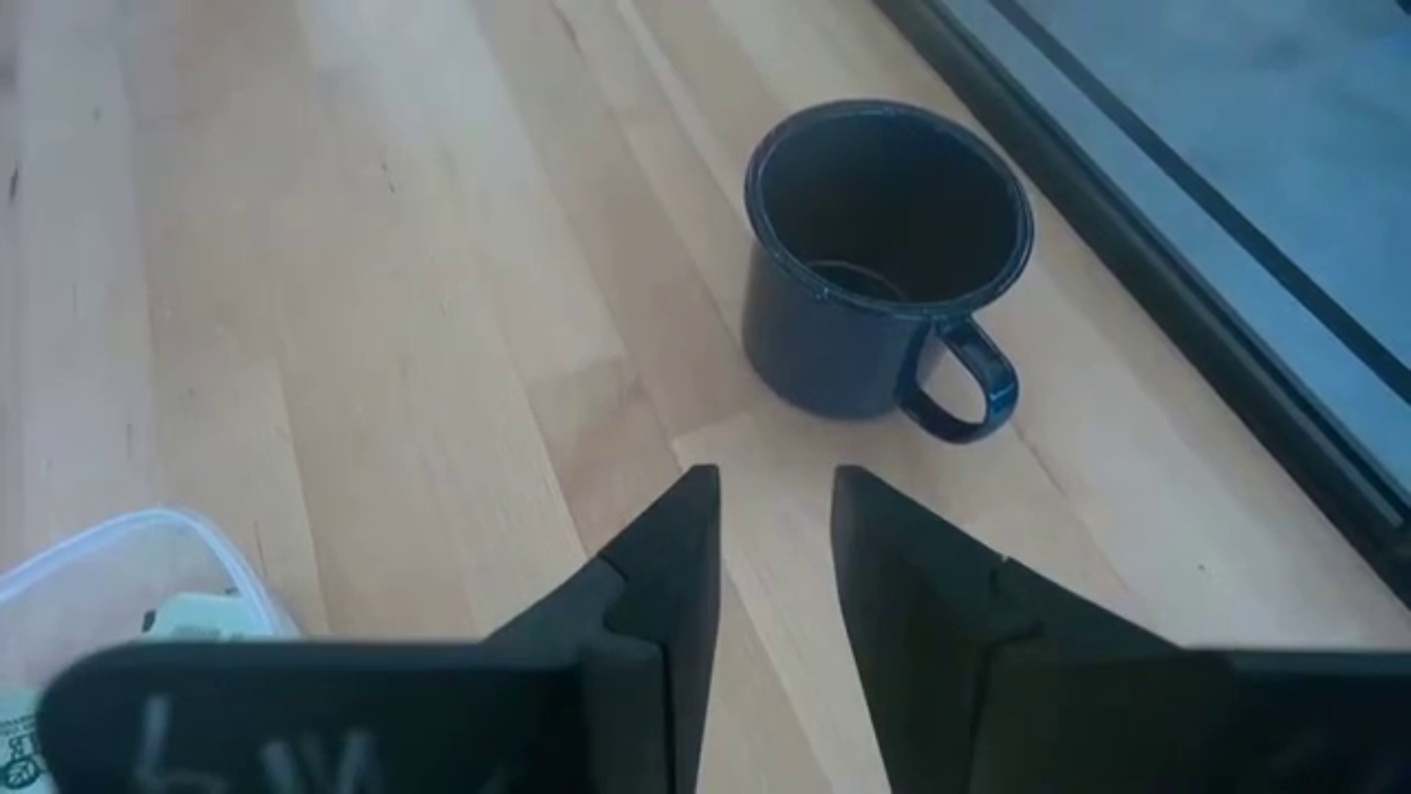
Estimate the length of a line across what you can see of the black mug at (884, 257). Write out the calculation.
True size ≈ 12.4 cm
Endpoints: (869, 416), (900, 104)
Size in the image = √((900 - 869)² + (416 - 104)²) = 314 px
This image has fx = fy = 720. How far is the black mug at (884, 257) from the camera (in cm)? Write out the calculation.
Depth = focal length · true size / size in the image = 720 · 12.4 / 314 = 28.4 cm
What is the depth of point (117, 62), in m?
0.384
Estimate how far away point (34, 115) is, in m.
0.361
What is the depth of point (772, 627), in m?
0.267
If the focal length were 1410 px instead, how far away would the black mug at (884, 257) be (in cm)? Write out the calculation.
Depth = focal length · true size / size in the image = 1410 · 12.4 / 314 = 55.7 cm
